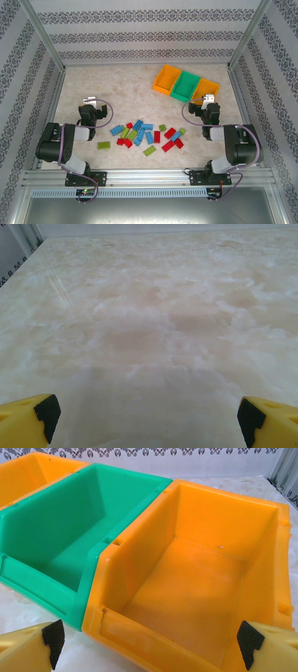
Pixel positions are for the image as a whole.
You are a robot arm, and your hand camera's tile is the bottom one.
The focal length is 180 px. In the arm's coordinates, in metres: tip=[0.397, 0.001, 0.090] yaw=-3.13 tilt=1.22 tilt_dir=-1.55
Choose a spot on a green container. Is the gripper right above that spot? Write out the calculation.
Green container: pixel (55, 528)
Where the gripper would land: (152, 655)
Error right in the image: about -0.113 m
Error up in the image: about 0.144 m
Image right, in the arm's axes = (cos(yaw), sin(yaw)) = (cos(-3.13), sin(-3.13)) = (-1.000, -0.012)
Image up, in the arm's axes = (-sin(yaw), cos(yaw)) = (0.012, -1.000)
Move = error right * image right + error up * image up = -0.113 * (-1.000, -0.012) + 0.144 * (0.012, -1.000) = (0.115, -0.143) m
Goal = tip + move = (0.397, 0.001) + (0.115, -0.143) = (0.512, -0.142) m
Distance to move = sqrt(0.115^2 + (-0.143)^2) = 0.184 m
Lined up (within 0.02 m)? 0.184 >= 0.02, so no
